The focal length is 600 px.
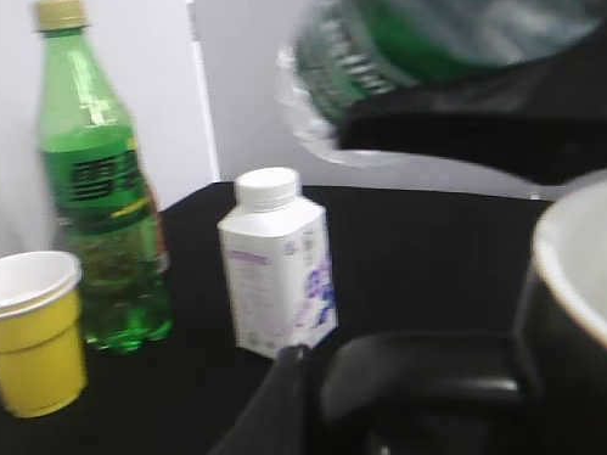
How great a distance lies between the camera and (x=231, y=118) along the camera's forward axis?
767 mm

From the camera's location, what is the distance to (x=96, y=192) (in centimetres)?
38.7

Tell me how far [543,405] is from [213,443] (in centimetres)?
28.0

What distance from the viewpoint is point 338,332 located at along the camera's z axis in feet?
1.400

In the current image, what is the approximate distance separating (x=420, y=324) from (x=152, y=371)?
0.189 m

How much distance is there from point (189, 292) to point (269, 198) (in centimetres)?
16.3

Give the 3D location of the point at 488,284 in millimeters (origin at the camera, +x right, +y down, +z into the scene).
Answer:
(147, 45, 473)

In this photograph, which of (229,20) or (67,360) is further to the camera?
(229,20)

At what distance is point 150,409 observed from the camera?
36.9 centimetres

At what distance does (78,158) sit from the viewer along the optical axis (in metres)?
0.378

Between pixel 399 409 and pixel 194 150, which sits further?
pixel 194 150

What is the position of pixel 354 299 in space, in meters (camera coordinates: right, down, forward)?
(0.040, 0.057, 0.468)

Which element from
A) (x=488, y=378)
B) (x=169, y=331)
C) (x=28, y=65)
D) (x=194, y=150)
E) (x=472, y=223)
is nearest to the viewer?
(x=488, y=378)

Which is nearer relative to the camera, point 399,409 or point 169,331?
point 399,409

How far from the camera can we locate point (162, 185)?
70.5 centimetres

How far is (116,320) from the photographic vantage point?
42.7cm

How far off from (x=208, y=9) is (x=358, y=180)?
27.3 centimetres

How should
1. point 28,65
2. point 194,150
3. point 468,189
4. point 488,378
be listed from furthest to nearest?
point 194,150 > point 468,189 > point 28,65 > point 488,378

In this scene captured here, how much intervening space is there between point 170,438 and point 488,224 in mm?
369

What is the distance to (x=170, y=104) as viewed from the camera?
0.711 m

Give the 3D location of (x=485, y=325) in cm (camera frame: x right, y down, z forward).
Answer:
(12.8, 6.9, 42.0)

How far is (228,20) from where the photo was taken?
71.9 centimetres

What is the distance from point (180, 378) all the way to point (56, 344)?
80 mm
